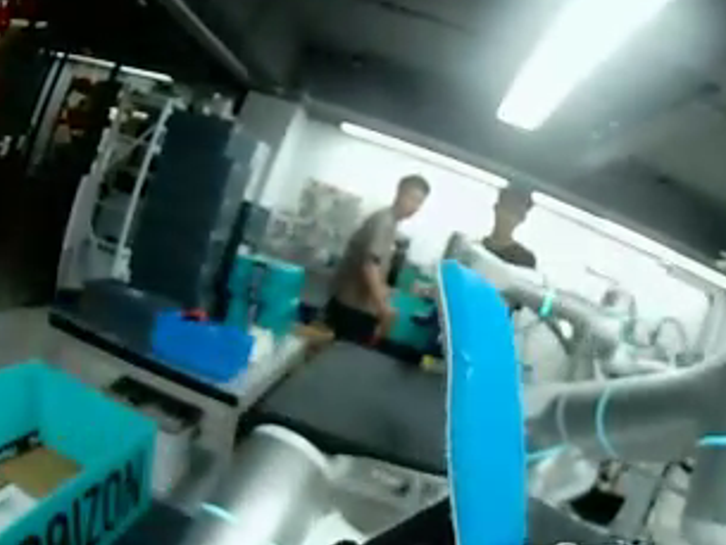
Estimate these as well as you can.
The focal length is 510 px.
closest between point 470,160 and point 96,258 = point 96,258
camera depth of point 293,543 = 0.44 m
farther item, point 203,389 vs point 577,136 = point 577,136
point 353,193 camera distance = 5.36 m
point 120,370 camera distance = 1.43 m
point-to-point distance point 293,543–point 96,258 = 4.29 m
